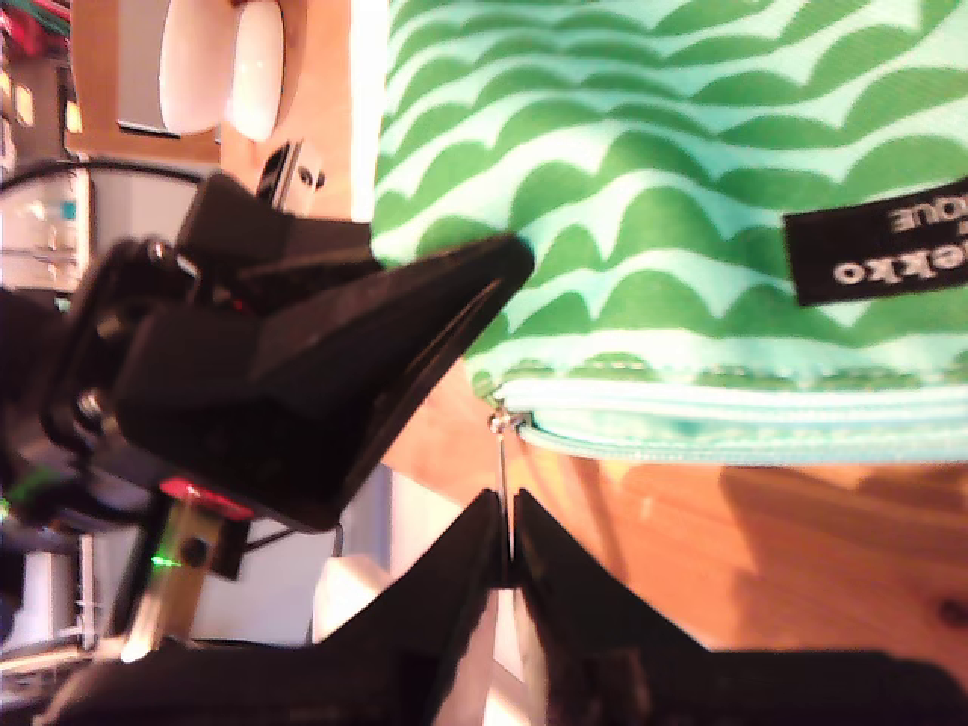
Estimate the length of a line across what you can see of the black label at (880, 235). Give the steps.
Actual size ≈ 1.8 cm
Edges: (874, 201), (893, 296)
Apparent size = √((893 - 874)² + (296 - 201)²) = 97 px
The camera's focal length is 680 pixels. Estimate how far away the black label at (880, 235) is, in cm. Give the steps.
Depth = focal length · actual size / apparent size = 680 · 1.8 / 97 = 12.6 cm
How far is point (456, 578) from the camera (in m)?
0.09
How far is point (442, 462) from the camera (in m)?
0.34
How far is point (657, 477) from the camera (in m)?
0.21
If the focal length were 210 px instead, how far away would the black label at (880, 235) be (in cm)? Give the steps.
Depth = focal length · actual size / apparent size = 210 · 1.8 / 97 = 3.9 cm
